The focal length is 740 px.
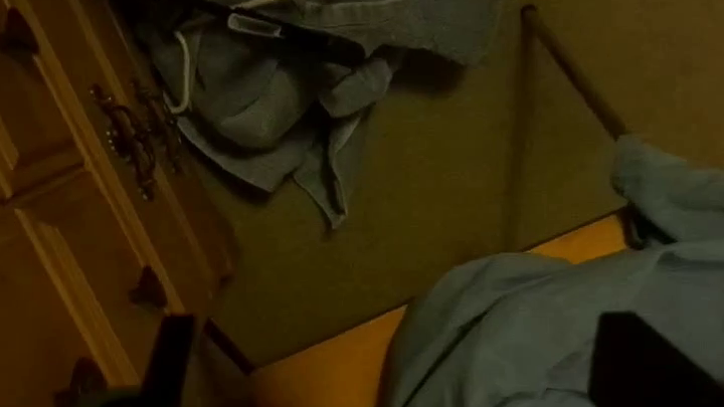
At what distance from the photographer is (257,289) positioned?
3.240ft

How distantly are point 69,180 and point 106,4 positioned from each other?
374 millimetres

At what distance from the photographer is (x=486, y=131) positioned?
962 millimetres

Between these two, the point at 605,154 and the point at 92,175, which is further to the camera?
the point at 605,154

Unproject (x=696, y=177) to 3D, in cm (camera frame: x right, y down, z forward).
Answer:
(24.1, -1.8, 58.0)

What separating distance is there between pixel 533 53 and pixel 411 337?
1.645ft

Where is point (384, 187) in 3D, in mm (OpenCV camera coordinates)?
(27, -20, 971)

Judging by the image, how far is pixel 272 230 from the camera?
971 millimetres

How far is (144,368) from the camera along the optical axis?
458 millimetres

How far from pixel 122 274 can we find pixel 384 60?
46.3cm

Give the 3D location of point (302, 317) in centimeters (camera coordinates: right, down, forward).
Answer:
(-8.3, 15.6, 100.2)

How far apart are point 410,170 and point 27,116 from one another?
1.921 ft

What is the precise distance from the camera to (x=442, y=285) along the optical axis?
1.872 feet

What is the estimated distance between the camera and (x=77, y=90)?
562 millimetres

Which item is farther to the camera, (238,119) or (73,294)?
(238,119)

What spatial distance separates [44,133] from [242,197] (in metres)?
0.496

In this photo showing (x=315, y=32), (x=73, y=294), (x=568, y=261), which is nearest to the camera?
(x=73, y=294)

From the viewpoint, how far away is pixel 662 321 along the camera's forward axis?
557mm

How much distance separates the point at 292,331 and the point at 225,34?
0.411 m

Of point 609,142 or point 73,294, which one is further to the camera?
point 609,142

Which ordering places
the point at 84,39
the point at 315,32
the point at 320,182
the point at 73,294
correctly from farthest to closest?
the point at 320,182 → the point at 315,32 → the point at 84,39 → the point at 73,294

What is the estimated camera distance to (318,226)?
38.41 inches

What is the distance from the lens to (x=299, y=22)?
786 millimetres
